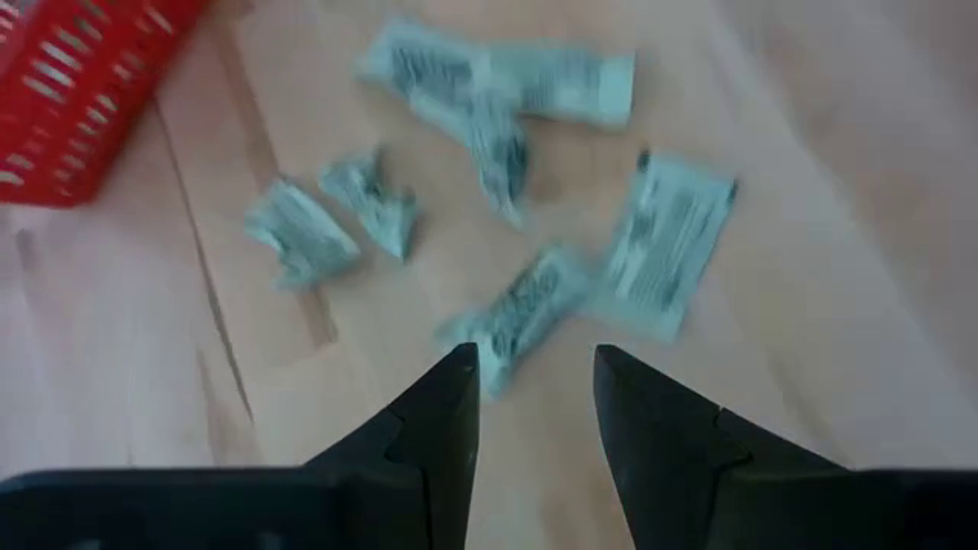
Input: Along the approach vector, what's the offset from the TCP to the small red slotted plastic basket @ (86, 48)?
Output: ~10.9 cm
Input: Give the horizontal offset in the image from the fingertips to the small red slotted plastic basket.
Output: left: 16.6 cm
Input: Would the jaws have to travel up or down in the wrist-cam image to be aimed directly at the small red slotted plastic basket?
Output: up
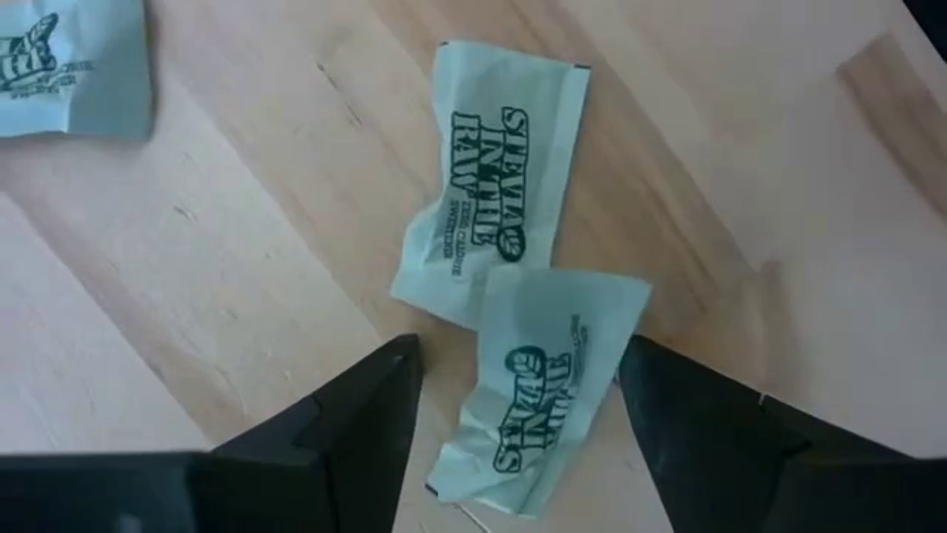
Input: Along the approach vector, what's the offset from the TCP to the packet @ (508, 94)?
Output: ~0.9 cm
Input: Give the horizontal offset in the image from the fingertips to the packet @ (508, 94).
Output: left: 0.4 cm
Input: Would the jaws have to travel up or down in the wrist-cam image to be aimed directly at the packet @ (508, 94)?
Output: up
